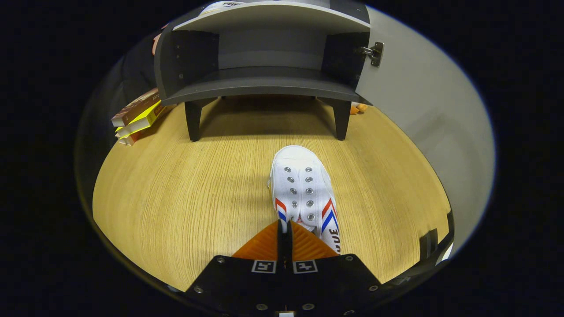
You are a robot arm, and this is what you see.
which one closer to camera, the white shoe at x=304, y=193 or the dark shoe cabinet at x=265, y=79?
white shoe
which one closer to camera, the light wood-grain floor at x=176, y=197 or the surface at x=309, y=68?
light wood-grain floor at x=176, y=197
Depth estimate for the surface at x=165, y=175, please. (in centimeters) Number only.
18.4
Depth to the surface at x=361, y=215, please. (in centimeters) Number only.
17.4
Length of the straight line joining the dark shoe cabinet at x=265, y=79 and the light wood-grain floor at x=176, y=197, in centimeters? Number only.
25.2
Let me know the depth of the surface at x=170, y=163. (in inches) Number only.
8.0
